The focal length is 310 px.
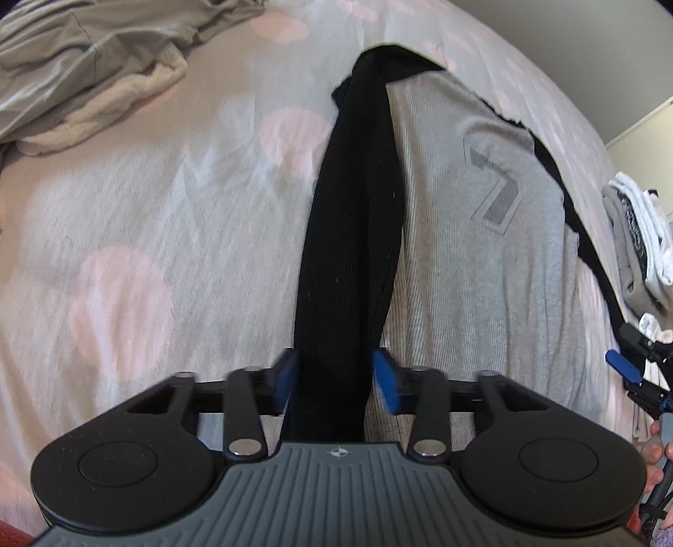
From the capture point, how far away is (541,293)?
0.281 m

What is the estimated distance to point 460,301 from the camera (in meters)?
0.229

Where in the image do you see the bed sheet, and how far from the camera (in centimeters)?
(147, 211), 16.0 centimeters

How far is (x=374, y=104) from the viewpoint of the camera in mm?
247

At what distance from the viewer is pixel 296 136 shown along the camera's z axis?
22.0 cm

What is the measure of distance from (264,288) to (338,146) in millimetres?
119

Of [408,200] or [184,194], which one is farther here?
[408,200]

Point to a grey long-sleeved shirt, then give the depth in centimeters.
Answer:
(462, 261), 24.3 centimeters

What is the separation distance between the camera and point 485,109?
34.8 cm

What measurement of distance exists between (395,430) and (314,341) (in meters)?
0.073

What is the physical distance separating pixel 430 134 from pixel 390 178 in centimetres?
10.6

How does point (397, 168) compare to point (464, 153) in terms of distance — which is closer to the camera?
point (397, 168)

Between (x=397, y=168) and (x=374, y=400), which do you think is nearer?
(x=374, y=400)

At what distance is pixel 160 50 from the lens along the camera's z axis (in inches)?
6.49

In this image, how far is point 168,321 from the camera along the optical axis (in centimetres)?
14.8

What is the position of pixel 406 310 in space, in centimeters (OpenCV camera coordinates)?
(4.5, 2.0, 20.5)

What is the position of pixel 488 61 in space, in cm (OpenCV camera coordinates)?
(33.0, -47.8, 50.7)

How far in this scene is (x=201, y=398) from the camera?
0.084 m

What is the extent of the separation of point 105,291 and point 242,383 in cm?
11.3
